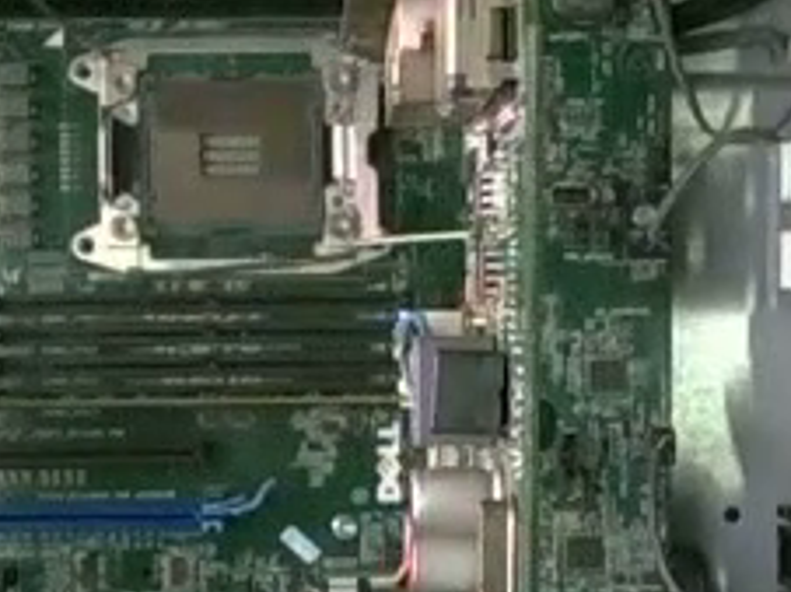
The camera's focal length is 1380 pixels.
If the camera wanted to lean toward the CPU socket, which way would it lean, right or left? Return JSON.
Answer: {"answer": "left"}
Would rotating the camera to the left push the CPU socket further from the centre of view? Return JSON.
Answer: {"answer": "no"}
